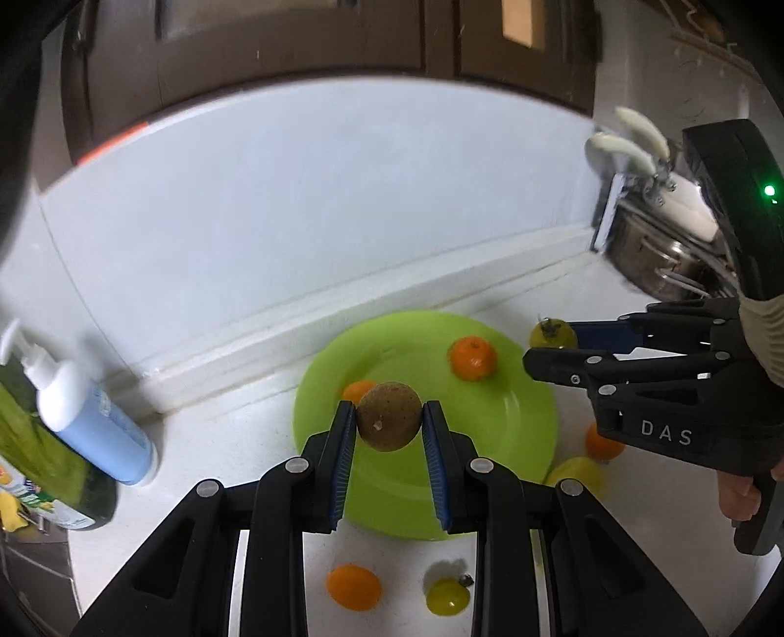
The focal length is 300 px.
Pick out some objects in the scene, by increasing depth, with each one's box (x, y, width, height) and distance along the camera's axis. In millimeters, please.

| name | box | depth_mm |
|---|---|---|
| orange fruit | [342, 380, 35, 27] | 230 |
| green plate | [293, 311, 264, 228] | 234 |
| orange fruit | [448, 336, 49, 45] | 249 |

